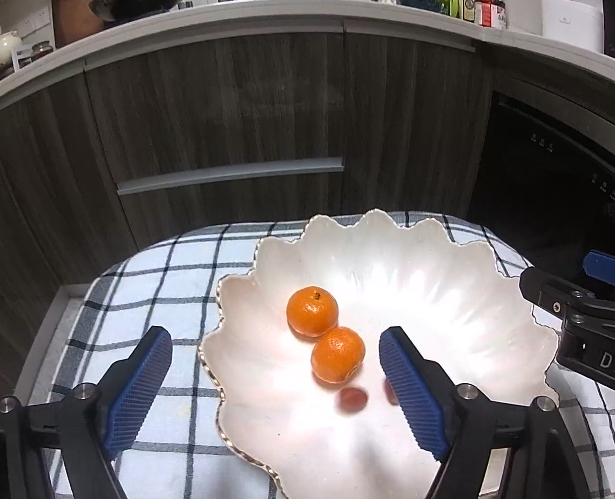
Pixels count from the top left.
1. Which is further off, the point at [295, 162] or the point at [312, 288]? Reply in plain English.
The point at [295, 162] is further.
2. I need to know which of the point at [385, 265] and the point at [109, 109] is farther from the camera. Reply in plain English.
That would be the point at [109, 109].
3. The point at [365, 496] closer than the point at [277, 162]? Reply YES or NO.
YES
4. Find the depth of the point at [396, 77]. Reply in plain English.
It's roughly 60.7 cm from the lens.
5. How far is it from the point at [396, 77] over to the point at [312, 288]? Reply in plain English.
About 58.9 cm, straight-line.
